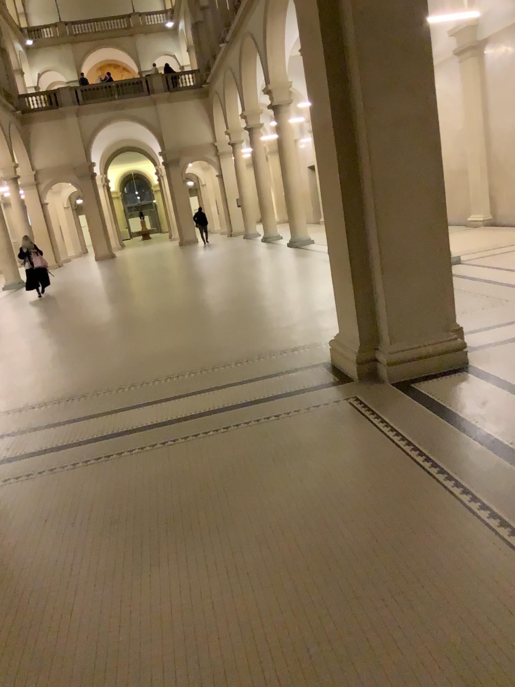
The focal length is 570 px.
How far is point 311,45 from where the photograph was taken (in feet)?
14.4

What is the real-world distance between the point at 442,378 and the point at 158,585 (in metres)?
2.84

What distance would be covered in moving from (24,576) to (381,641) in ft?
5.82

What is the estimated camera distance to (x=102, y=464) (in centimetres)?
401

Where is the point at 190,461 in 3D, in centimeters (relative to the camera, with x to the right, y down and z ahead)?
(-44, 84, 382)

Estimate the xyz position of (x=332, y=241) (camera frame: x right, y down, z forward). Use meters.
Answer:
(0.63, -0.78, 4.72)

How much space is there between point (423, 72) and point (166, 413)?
11.0ft

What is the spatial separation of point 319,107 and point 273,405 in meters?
2.37

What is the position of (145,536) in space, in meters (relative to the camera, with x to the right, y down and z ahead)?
(-0.58, 1.05, 2.99)

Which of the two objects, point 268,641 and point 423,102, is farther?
point 423,102

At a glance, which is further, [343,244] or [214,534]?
[343,244]

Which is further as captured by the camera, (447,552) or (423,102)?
(423,102)

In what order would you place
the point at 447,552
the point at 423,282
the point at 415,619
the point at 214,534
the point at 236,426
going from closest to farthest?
the point at 415,619 → the point at 447,552 → the point at 214,534 → the point at 236,426 → the point at 423,282

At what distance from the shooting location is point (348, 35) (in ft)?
13.5

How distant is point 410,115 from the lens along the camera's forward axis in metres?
4.31

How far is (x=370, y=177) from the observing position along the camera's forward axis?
4387 millimetres

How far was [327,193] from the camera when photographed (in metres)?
4.58

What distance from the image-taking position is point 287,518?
9.67 feet

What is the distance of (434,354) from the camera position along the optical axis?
4680 millimetres

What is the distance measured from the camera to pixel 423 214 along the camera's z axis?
450cm

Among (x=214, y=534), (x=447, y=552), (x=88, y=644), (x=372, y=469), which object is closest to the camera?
(x=88, y=644)

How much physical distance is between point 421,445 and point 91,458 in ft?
7.57

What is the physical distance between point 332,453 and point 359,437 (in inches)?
10.3
